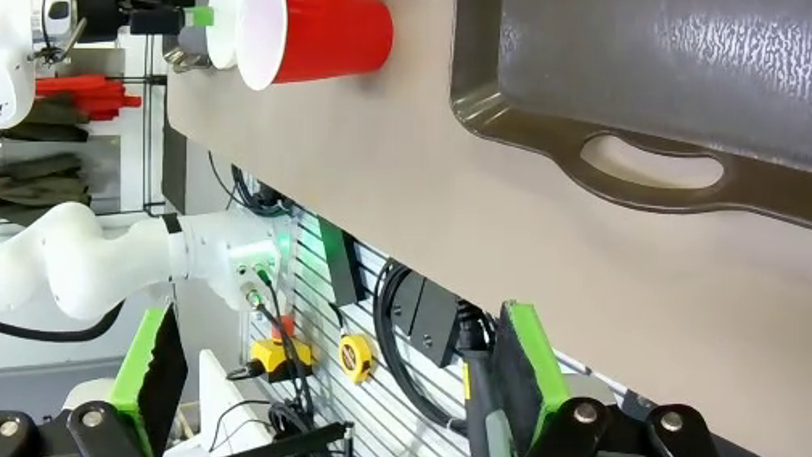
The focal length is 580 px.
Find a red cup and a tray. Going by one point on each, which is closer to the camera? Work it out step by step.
Red cup: pixel (307, 29), depth ≈ 41.6 cm
Tray: pixel (560, 65), depth ≈ 32.2 cm
Depths: 32.2 < 41.6
Answer: tray
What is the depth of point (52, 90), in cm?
394.3
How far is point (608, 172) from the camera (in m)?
0.290
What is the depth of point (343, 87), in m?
0.545
